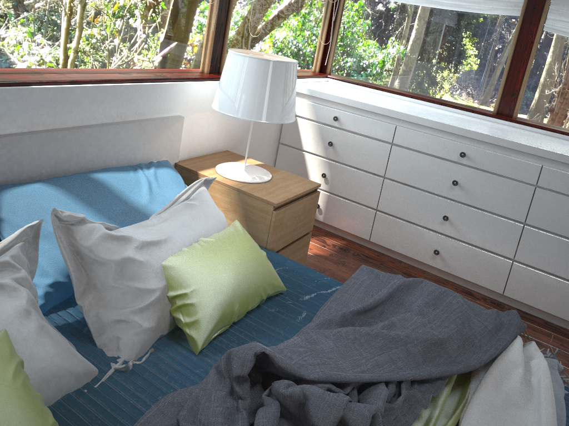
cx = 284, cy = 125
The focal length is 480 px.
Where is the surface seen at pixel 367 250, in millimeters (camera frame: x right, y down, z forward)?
(507, 771, 2979)

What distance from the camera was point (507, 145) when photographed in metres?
2.53

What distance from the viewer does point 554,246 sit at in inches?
96.8

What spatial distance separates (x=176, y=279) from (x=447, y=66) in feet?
8.27

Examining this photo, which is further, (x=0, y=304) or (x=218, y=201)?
(x=218, y=201)

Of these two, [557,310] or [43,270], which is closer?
[43,270]

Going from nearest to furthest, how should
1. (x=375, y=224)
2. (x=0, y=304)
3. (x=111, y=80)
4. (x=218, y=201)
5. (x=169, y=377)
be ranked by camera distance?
(x=0, y=304) < (x=169, y=377) < (x=111, y=80) < (x=218, y=201) < (x=375, y=224)

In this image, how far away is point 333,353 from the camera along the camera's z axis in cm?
131

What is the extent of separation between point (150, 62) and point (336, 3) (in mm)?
1862

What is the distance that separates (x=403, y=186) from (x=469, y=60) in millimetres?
1058

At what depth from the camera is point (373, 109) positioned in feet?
9.47

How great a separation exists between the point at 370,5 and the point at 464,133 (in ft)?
4.50

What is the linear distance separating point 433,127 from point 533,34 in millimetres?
992

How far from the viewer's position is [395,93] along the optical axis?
343 centimetres

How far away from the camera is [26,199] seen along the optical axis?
155 centimetres

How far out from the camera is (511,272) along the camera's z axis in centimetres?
258

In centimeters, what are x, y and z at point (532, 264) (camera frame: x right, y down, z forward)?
(129, 72, 252)

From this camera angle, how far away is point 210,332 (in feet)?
4.67

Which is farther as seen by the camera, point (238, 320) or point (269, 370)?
point (238, 320)

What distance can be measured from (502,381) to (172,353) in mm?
964

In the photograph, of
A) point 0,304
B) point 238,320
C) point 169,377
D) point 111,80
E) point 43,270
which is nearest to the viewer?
point 0,304

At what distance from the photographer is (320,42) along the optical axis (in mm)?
3709

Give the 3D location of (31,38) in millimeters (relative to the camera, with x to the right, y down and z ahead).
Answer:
(-922, -317, 1770)
